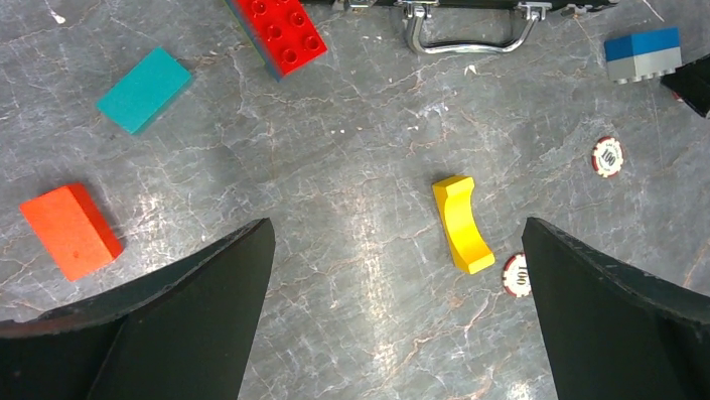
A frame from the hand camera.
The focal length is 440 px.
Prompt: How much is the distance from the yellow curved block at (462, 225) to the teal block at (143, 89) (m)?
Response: In the real scene, the yellow curved block at (462, 225) and the teal block at (143, 89) are separated by 0.248 metres, point to point.

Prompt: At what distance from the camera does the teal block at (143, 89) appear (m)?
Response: The picture puts the teal block at (143, 89) at a depth of 0.256 metres.

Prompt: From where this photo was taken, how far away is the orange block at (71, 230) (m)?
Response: The range from the camera to the orange block at (71, 230) is 0.246 metres.

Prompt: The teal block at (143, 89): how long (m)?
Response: The estimated length of the teal block at (143, 89) is 0.050 metres.

